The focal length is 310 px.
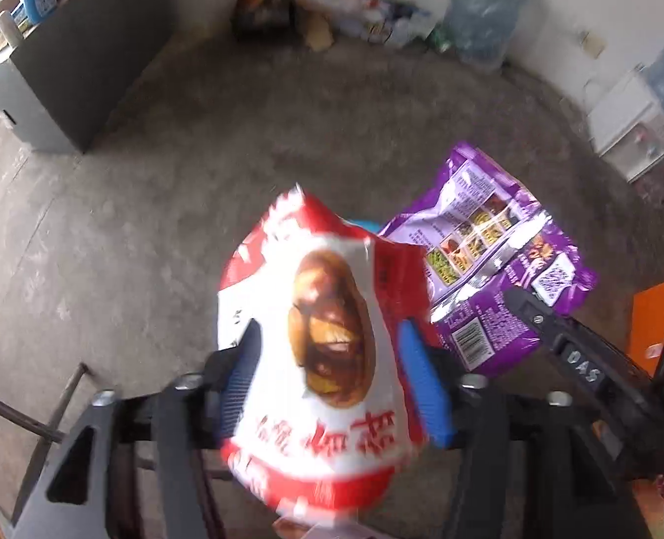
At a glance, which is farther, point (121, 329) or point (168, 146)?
point (168, 146)

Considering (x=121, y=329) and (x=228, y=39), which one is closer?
(x=121, y=329)

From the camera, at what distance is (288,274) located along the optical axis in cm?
11.3

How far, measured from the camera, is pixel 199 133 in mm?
625

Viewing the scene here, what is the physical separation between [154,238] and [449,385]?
0.622 m

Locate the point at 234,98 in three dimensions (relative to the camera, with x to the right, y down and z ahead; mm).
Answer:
(-251, -433, 662)

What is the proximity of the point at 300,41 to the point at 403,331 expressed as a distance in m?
0.983

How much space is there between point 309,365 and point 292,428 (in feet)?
0.070

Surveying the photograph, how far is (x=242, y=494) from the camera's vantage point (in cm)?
43.9

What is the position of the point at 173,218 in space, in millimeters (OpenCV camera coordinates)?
(-327, -100, 561)

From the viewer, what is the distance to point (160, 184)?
0.581 m

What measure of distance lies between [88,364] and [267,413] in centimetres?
63.6

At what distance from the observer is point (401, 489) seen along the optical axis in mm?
457

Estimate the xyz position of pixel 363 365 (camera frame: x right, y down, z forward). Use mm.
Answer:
(10, 31, 93)

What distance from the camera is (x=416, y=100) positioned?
706mm

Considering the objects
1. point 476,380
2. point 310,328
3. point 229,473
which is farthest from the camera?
point 229,473

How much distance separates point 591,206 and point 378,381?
1014 mm

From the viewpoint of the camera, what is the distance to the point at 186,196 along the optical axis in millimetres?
577

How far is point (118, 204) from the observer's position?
1.836 feet

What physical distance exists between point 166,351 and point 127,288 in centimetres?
15.5

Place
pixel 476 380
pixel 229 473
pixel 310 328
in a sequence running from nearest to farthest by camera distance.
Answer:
pixel 476 380, pixel 310 328, pixel 229 473

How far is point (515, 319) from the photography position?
185mm

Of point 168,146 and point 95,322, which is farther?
point 168,146
